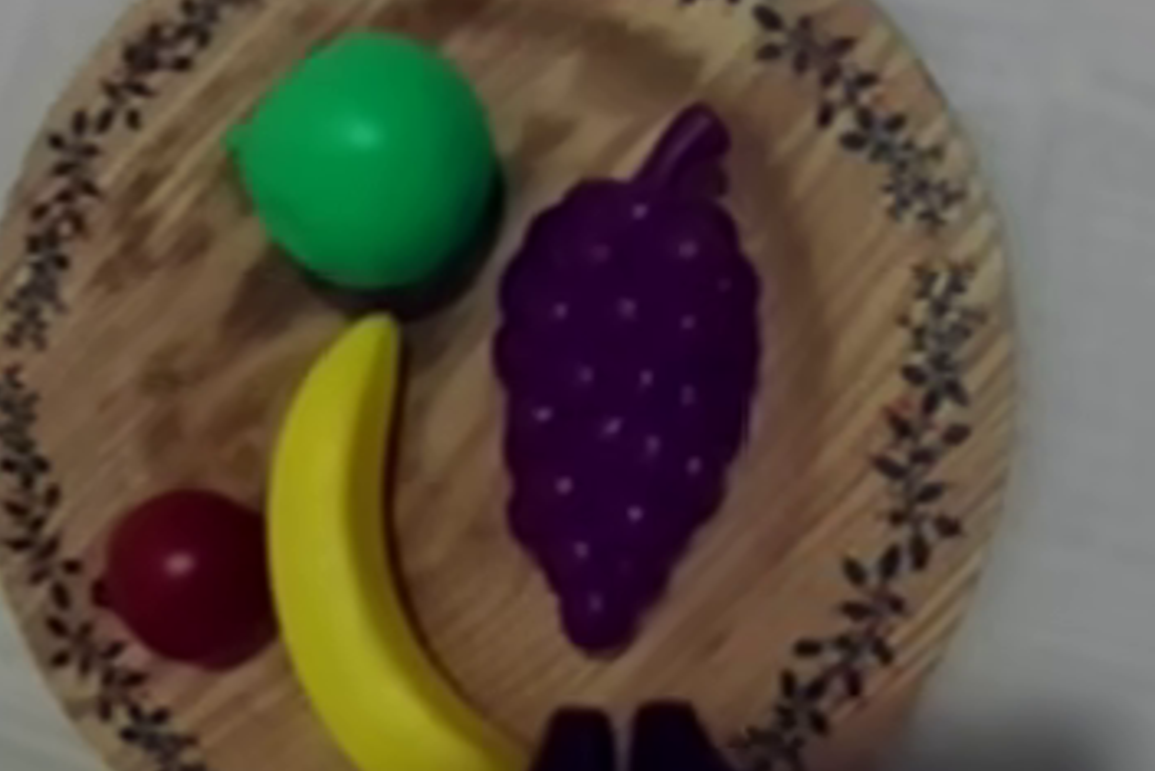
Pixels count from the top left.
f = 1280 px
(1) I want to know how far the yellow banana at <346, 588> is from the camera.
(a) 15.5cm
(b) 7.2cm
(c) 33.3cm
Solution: c
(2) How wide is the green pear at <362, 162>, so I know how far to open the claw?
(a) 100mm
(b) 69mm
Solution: b
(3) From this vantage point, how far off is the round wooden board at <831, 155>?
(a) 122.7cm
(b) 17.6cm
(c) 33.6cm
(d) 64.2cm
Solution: c
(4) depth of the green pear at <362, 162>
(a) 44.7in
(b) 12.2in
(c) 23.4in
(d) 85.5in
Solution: b
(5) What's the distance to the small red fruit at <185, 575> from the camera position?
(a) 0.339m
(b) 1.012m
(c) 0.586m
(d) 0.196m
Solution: a
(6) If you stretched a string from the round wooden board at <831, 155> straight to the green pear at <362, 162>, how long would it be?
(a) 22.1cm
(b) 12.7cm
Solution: b
